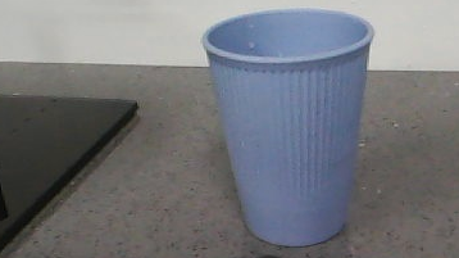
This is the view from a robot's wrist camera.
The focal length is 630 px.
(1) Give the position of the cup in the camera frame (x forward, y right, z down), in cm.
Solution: (26.0, 1.4, -2.8)
